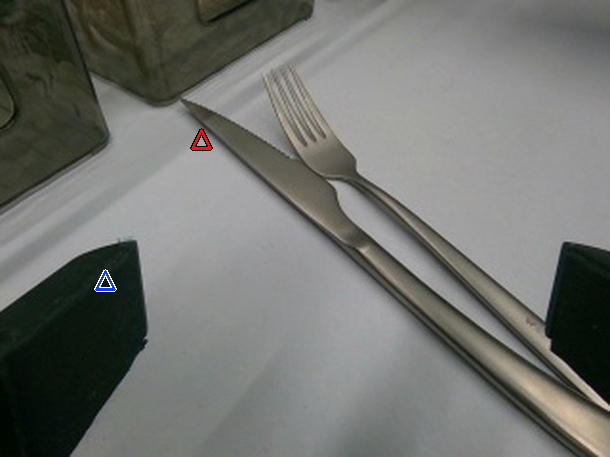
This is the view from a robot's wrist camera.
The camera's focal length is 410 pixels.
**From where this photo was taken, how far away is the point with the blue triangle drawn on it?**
around 2.9 inches

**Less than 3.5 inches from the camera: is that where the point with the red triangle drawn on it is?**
no

